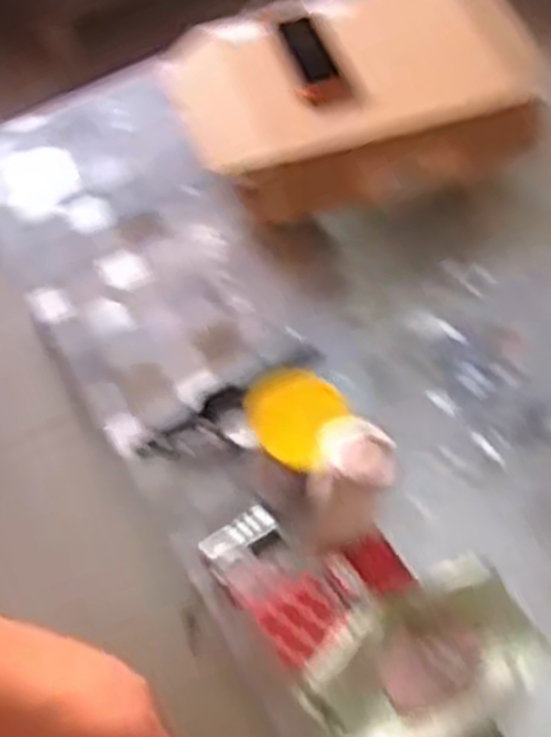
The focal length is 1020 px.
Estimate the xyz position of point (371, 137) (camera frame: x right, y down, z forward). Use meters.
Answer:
(0.118, -0.289, 1.276)

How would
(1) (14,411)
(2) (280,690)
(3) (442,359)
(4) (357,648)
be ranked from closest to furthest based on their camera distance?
(4) (357,648) < (2) (280,690) < (3) (442,359) < (1) (14,411)

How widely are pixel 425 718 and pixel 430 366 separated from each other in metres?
0.40

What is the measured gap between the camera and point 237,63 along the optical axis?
1.31m

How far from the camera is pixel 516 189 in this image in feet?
4.12

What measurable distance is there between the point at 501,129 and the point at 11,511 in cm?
84.5

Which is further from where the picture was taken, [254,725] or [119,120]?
[119,120]

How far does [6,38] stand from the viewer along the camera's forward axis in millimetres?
1764

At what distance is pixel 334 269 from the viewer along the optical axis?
125.6 cm

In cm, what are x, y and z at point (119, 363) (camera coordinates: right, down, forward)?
(-18.3, -0.6, 118.4)

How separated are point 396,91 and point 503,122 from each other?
0.14 meters

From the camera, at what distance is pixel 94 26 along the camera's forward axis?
174.1cm

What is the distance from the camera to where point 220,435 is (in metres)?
1.12

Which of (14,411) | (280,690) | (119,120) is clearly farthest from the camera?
(14,411)

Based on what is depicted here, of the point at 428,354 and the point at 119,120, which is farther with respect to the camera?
the point at 119,120

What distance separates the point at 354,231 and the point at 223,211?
15.9 cm

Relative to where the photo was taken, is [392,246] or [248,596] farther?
[392,246]

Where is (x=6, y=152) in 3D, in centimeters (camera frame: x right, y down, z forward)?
(-35.1, -28.2, 129.3)

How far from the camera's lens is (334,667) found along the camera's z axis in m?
0.93

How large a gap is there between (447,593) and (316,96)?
634 millimetres

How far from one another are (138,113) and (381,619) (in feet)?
2.34

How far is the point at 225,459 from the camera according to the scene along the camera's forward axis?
1112mm

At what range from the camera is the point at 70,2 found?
1693 mm
